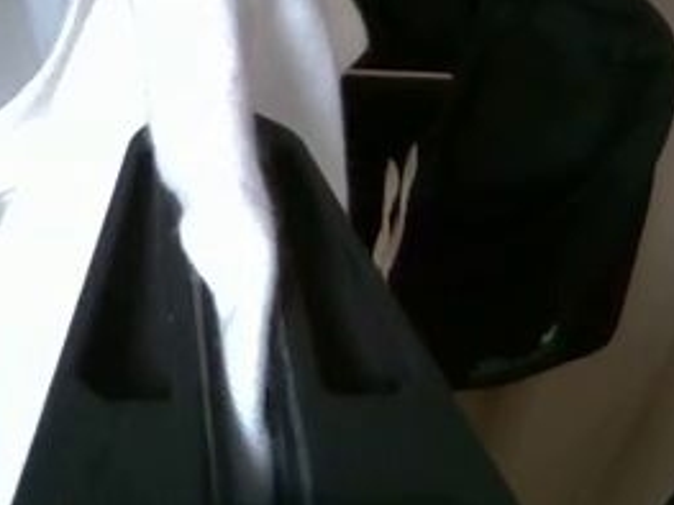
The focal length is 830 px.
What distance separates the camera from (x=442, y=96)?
2.023 feet

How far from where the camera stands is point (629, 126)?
0.64 m

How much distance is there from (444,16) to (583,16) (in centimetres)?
8.9

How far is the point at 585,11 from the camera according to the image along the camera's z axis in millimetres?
589

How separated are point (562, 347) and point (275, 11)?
0.70 metres

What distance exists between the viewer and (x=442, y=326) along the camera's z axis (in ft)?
2.44

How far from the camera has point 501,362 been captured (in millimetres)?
795

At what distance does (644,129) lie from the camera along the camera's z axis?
64.2 centimetres

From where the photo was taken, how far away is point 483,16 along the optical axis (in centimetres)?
58.2

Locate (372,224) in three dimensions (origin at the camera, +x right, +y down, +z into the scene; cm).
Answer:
(2.5, -2.3, 66.6)

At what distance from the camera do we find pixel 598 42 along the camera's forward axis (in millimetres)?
600

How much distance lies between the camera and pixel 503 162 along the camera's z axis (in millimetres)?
644

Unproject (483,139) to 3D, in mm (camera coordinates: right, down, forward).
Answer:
(102, -83, 633)

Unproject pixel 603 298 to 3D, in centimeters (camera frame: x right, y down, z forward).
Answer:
(21.7, 3.6, 76.9)
